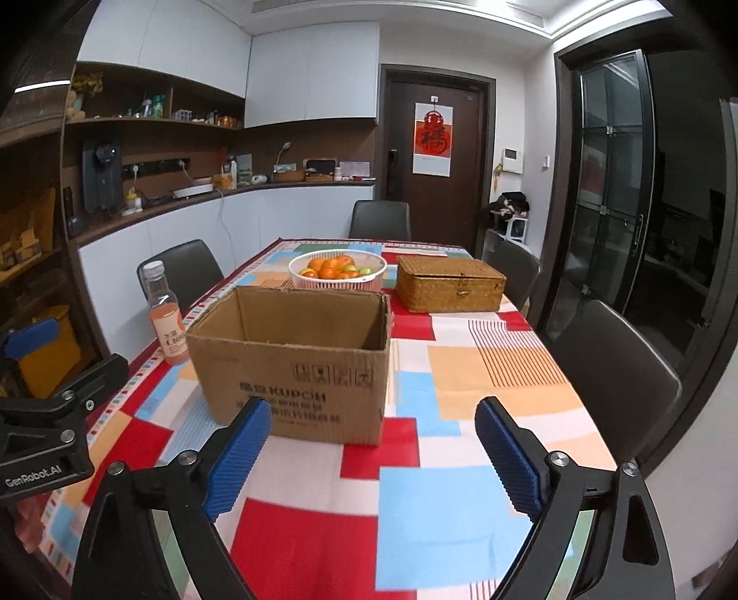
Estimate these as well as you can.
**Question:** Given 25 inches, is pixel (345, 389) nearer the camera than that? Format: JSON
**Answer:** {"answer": true}

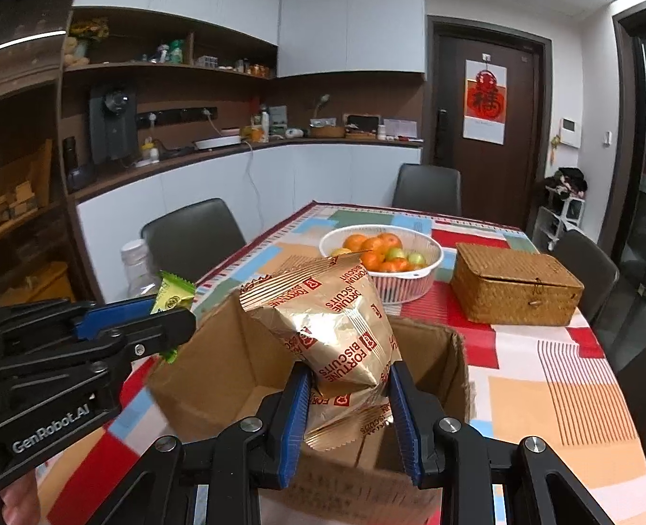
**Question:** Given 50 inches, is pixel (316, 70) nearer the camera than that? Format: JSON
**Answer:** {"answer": false}

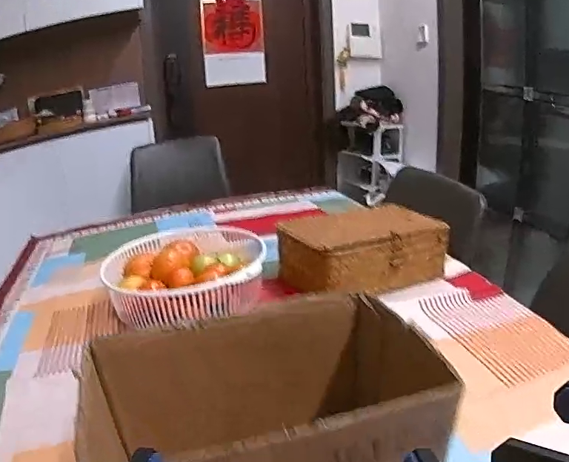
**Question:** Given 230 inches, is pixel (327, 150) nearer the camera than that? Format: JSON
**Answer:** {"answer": true}

